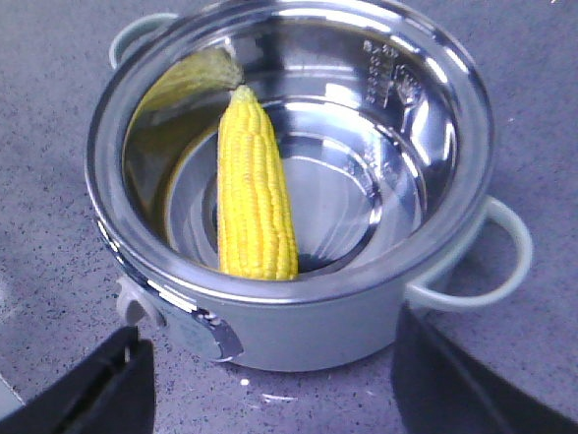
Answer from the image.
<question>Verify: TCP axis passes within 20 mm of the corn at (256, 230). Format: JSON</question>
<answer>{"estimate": false}</answer>
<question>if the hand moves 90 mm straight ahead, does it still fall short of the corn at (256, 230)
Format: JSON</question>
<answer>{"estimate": true}</answer>
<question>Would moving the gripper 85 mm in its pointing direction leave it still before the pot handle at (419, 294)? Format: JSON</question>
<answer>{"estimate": true}</answer>
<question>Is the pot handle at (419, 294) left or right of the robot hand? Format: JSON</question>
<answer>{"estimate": "right"}</answer>
